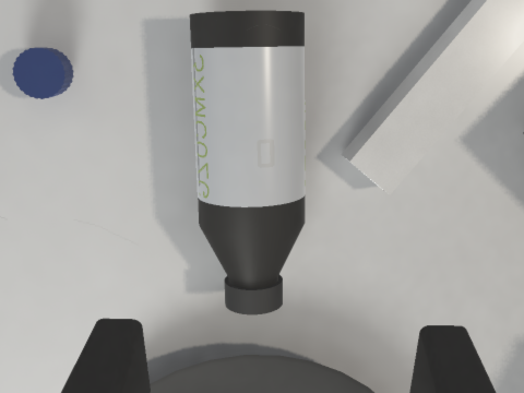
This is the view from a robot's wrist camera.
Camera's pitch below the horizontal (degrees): 76 degrees
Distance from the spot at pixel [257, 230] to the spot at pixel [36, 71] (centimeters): 13 cm
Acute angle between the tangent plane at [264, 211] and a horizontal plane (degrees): 9 degrees
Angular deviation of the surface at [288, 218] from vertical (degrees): 53 degrees
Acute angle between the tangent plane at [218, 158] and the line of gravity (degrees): 54 degrees
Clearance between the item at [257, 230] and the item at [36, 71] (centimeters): 6 cm
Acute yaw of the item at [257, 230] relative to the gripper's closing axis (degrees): 88 degrees
